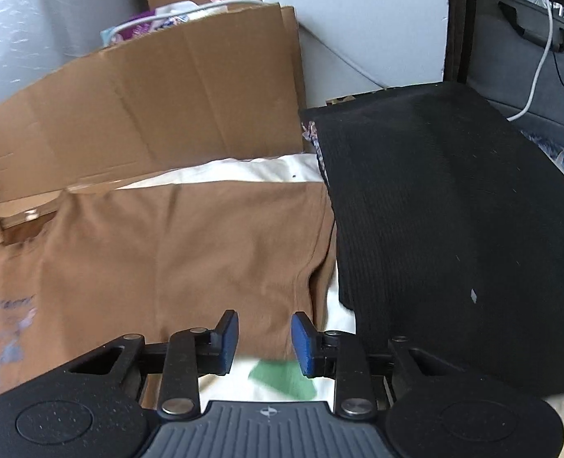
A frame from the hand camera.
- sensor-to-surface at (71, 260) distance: 32.0 centimetres
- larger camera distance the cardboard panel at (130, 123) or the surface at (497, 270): the cardboard panel at (130, 123)
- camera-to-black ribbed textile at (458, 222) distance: 18.4 centimetres
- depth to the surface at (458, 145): 22.2 centimetres
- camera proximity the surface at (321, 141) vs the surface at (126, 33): the surface at (321, 141)
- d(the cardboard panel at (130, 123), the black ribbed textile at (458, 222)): 42.1 centimetres
